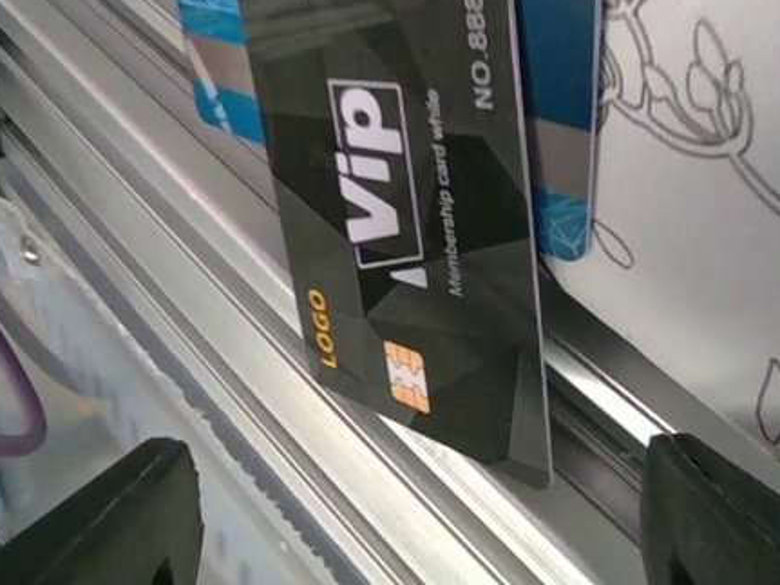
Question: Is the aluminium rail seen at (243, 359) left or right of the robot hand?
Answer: Going by the photo, left.

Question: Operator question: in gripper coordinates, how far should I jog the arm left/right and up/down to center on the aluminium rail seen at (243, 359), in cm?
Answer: You'd move 4.1 cm left and 3.2 cm down.

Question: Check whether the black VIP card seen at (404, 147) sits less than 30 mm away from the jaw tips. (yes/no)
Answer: no

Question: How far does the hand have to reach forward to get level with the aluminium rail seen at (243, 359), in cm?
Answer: Approximately 6.5 cm.

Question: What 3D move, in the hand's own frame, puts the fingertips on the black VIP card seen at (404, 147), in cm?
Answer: Shift 0.4 cm left, 3.3 cm up and 2.7 cm forward.

